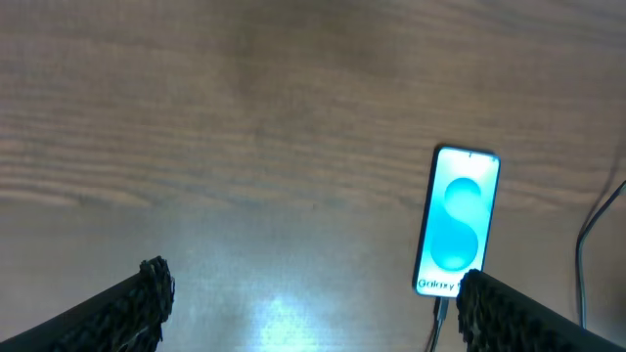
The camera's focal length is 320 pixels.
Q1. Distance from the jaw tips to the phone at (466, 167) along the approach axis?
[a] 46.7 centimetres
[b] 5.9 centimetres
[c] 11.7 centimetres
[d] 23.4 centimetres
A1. d

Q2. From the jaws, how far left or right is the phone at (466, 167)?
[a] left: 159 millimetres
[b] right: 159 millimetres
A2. b

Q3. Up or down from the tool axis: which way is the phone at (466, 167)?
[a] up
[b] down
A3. b

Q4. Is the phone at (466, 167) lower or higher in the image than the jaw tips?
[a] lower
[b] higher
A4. b

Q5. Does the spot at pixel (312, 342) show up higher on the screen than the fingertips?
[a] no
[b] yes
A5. a

